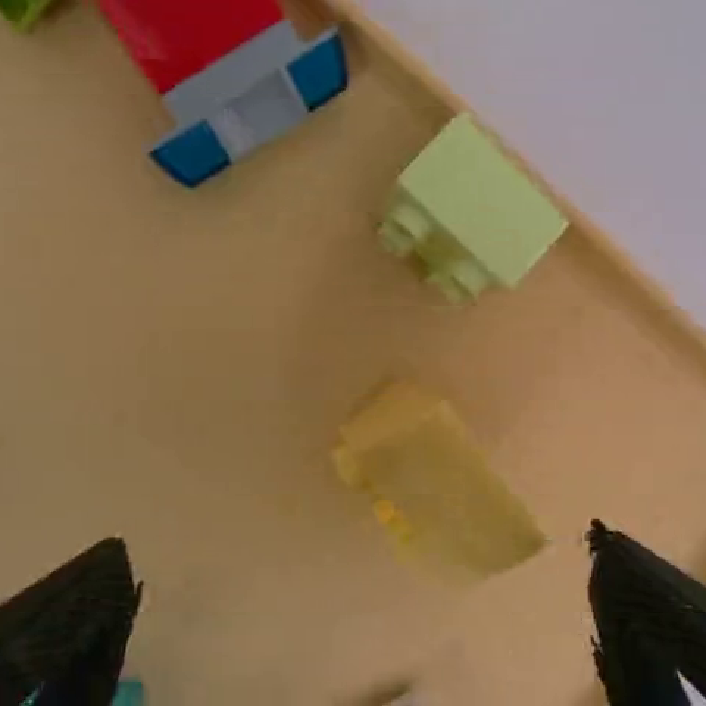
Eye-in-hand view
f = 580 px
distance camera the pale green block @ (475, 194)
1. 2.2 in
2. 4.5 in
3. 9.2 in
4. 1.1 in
2
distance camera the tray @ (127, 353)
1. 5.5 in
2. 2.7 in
1
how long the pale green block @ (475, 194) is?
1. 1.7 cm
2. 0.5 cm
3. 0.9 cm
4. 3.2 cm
4
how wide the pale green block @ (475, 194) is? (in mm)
19 mm
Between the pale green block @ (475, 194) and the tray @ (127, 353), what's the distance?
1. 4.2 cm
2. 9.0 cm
2
